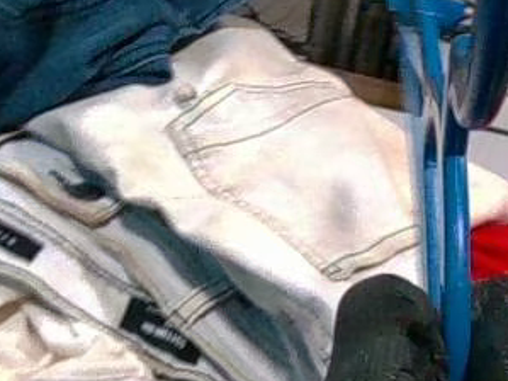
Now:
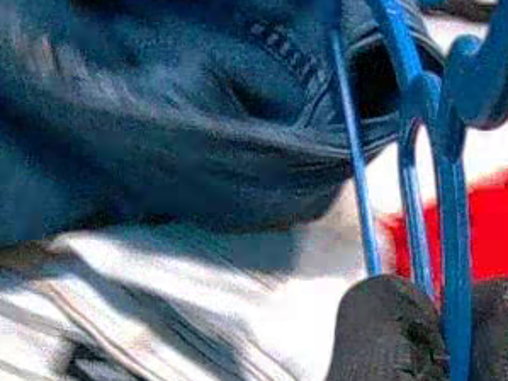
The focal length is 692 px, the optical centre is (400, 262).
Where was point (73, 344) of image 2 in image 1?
[138, 302]
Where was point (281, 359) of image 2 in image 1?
hidden
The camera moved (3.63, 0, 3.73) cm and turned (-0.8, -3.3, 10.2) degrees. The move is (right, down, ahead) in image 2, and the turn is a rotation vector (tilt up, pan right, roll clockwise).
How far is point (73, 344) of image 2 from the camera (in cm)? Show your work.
Same point in image 1: (138, 302)
Lens distortion: small
With the camera's turn undone = (138, 302) rotated by (0.8, 3.3, -10.2) degrees = (193, 333)
Disparity in x = 193 − 73 = 120 px
Pixels from centre = 193 − 400 = -207 px
Depth = (focal length × move right − pixels from centre × move ahead) ÷ disparity = (692 × 3.63 − (-207) × 3.73) ÷ 120 = (2511.96 − (-772.11)) ÷ 120 = 3284.07 ÷ 120 = 27.4 cm
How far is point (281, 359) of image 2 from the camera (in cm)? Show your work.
Same point in image 1: hidden, so can't triangulate
Depth by eye ≈ 23.0 cm
